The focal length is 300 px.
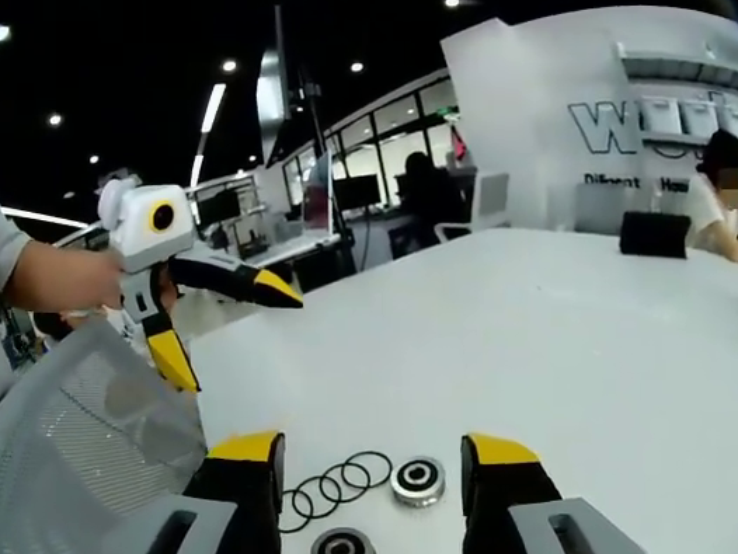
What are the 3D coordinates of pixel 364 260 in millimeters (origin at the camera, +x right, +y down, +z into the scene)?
(-35, -119, 2100)

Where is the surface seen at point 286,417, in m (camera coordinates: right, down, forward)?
(-0.094, 0.159, 0.302)

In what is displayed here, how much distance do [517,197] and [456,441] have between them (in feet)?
8.089

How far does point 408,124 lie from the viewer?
3538 mm

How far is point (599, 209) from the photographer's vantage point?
1.743 m

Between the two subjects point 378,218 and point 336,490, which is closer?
point 336,490

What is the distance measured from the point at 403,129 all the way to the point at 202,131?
258.7 cm

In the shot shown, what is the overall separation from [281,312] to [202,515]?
0.624 meters

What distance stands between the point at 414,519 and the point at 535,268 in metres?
0.611

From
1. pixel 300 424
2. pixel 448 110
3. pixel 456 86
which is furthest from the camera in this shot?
pixel 448 110

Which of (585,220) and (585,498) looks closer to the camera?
(585,498)

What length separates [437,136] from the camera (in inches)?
130.57

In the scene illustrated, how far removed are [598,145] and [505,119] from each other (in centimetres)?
80.8

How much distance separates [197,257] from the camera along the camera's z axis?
0.242 meters

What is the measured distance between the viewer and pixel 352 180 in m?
2.695

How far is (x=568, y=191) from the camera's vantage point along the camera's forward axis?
6.220 feet

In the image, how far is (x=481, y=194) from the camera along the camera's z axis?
168.8 centimetres

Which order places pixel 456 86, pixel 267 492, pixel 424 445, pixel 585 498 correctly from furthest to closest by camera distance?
pixel 456 86 > pixel 424 445 > pixel 585 498 > pixel 267 492

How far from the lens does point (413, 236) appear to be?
225.2cm

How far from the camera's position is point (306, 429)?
278 mm

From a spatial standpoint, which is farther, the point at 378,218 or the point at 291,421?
the point at 378,218

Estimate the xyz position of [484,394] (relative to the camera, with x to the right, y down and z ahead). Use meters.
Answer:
(0.123, 0.125, 0.281)

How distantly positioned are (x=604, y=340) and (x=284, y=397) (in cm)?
43.2
